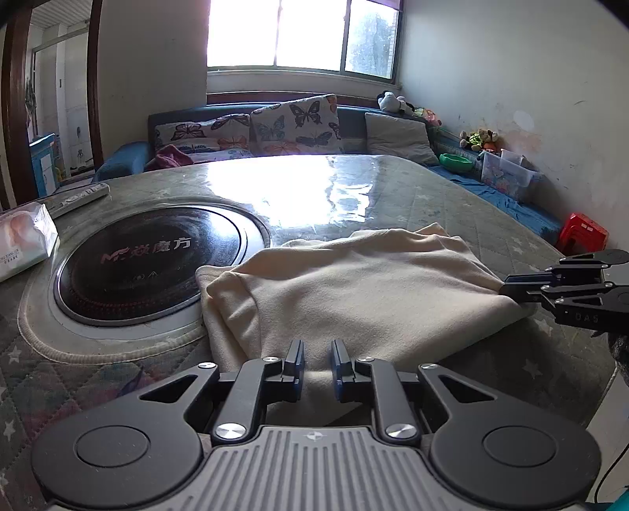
the surface at (368,74) distance from viewpoint:
2.62 meters
the surface at (535,155) z distance from camera:
1.61 meters
deeper of the surface at (322,40) and the surface at (102,99):
The surface at (322,40)
the surface at (407,63) distance from lens:
2.48 meters
depth to the surface at (187,386):
0.08 meters
the surface at (176,50) camera range:
1.32 meters
